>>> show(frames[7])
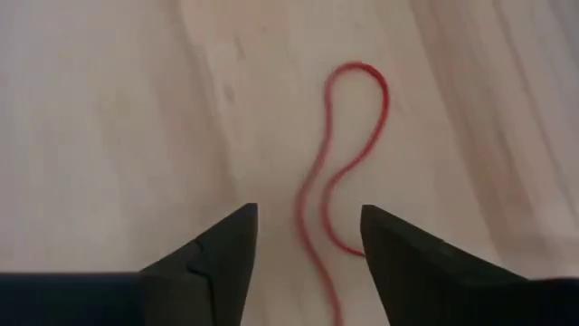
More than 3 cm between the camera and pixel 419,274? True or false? true
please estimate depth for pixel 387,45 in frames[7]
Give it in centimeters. 14.5 cm
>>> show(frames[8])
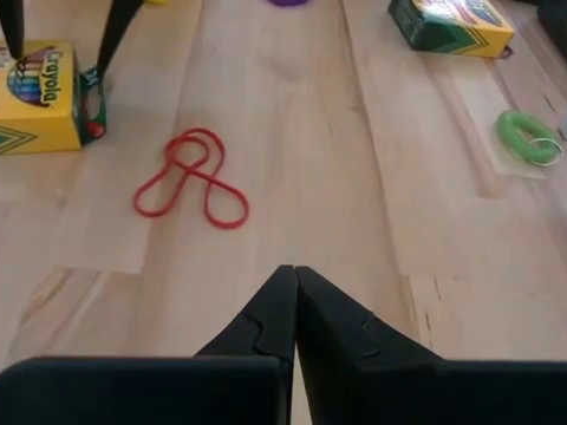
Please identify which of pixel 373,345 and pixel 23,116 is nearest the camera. pixel 373,345
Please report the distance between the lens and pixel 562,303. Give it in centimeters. 22.9 cm
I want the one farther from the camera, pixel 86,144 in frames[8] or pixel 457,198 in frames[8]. pixel 457,198 in frames[8]
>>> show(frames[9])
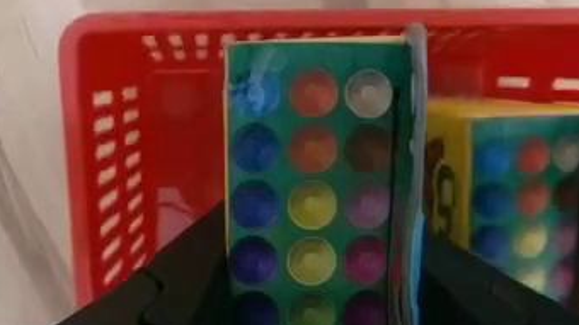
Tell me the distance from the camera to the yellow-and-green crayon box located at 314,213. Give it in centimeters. 8.3 cm
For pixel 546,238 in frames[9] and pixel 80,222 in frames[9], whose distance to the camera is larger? pixel 80,222 in frames[9]
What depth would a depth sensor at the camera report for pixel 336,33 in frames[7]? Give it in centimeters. 14.2 cm
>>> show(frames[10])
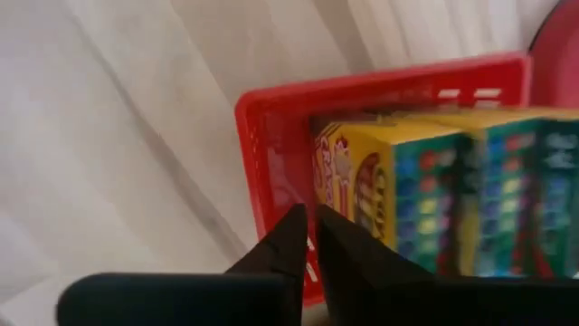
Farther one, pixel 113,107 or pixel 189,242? pixel 189,242
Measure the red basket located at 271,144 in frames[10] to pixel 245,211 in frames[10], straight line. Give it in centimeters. 5.0 cm
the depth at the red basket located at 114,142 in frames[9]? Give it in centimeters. 15.1 cm
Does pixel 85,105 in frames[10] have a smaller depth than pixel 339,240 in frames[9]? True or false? false
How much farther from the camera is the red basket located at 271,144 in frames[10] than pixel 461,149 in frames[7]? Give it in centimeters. 3.2 cm
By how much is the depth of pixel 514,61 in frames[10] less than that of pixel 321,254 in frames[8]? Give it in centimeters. 6.8 cm
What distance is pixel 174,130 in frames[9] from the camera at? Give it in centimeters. 18.7 cm
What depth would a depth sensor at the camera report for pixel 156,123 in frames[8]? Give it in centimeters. 24.5 cm
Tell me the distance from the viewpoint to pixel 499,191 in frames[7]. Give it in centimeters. 14.2 cm
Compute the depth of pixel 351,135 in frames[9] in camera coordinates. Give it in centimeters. 8.1 cm
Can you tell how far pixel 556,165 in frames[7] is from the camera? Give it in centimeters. 14.9 cm
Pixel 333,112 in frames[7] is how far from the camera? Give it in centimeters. 13.6 cm
